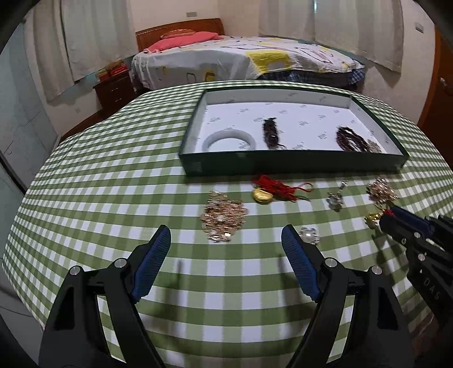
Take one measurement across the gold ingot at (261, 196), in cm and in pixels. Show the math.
True size ≈ 2.1 cm
Edge pixels: (252, 192), (270, 201)
Size in the image = sqrt((270 - 252)^2 + (201 - 192)^2) = 20 px
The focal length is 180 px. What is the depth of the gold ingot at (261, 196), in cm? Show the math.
Depth = focal length * true size / size in the image = 180 * 2.1 / 20 = 18.9 cm
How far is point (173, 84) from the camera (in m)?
0.989
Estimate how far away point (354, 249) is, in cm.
12.6
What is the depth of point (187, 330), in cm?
9.7
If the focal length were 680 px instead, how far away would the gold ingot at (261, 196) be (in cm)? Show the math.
Depth = focal length * true size / size in the image = 680 * 2.1 / 20 = 71.4 cm
